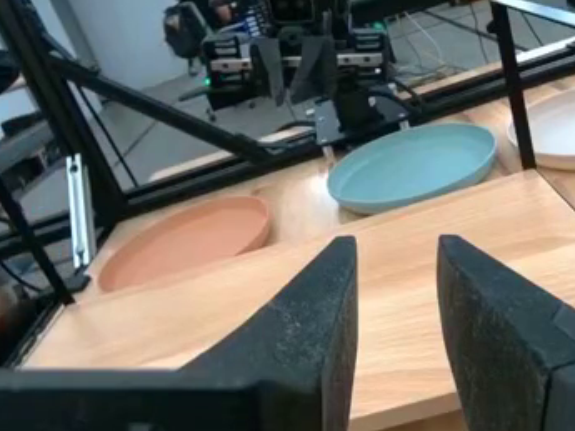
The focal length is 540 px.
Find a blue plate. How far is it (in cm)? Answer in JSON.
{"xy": [434, 158], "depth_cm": 59.4}
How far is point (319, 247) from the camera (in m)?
0.41
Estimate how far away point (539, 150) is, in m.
0.54
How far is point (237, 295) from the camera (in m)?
0.38
